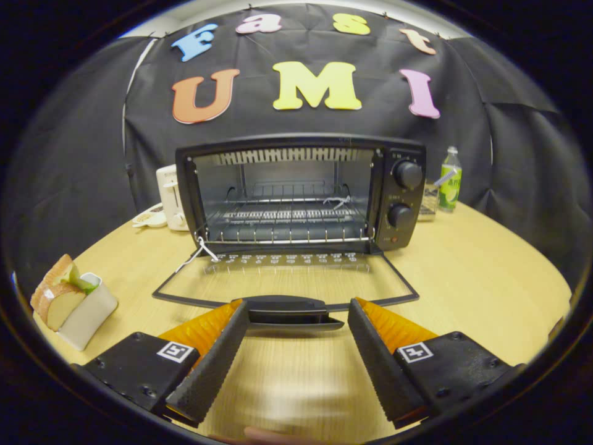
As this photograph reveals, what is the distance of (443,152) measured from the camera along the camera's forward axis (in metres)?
0.63

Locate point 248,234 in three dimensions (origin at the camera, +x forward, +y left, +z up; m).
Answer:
(0.290, 0.070, -0.020)

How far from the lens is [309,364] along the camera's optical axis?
133mm

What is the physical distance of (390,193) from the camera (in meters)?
0.24

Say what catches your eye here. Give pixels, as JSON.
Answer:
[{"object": "tabletop", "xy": [486, 279]}]

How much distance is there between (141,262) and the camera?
0.28m

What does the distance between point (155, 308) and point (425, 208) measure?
528 millimetres

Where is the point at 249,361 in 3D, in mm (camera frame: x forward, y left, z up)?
(136, 43, -141)

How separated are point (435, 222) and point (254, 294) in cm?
41.0

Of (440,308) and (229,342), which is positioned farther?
(440,308)

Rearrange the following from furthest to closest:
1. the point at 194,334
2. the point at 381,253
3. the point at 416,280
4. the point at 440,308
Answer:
the point at 381,253, the point at 416,280, the point at 440,308, the point at 194,334

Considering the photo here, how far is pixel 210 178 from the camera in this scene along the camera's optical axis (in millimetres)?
283

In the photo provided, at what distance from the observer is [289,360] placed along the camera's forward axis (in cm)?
13.9

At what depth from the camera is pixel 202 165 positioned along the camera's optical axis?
0.797 feet

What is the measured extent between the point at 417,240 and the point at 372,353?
301 millimetres

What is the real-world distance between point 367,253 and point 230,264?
0.21 metres

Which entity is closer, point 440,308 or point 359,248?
point 440,308

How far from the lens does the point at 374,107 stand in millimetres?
603
